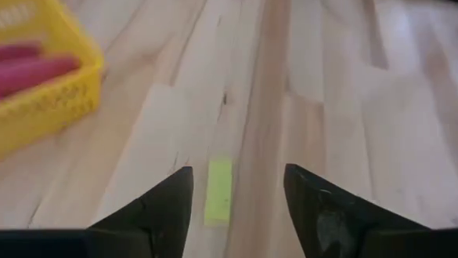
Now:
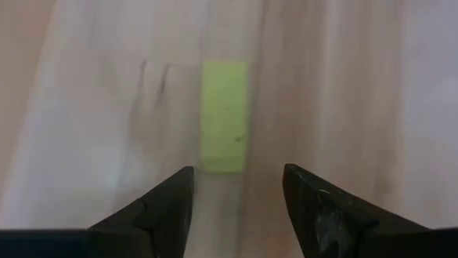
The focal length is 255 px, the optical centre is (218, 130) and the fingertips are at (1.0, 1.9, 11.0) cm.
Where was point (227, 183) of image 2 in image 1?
[217, 233]
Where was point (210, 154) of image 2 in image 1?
[210, 209]
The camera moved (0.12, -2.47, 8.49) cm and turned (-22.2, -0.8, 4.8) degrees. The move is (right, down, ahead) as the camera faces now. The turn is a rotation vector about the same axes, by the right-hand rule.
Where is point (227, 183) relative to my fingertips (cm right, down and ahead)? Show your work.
Match in image 1: (217, 233)
Lens distortion: small
Without the rotation = (217, 233) rotated by (22.2, 0.8, -4.8) degrees = (225, 129)
Parallax in y = 129 - 183 = -54 px
Pixels from centre = 129 - 130 = -1 px
Depth = (focal length · move down - pixels from centre · move ahead) / parallax = (255 · (-2.47) - (-1) · 8.49) / (-54) = (-629.85 - (-8.49)) / (-54) = -621.36 / (-54) = 11.5 cm
Right of the camera = (x - centre x) · depth / focal length = (227 - 218) · 11.5 / 255 = 0.4 cm
Down from the camera = (y - centre y) · depth / focal length = (183 - 130) · 11.5 / 255 = 2.4 cm
Offset = (right, down, depth) - fingertips = (0.4, 2.4, 11.5) - (1.0, 1.9, 11.0) = (-0.6, 0.5, 0.5) cm
Between the fingers? yes
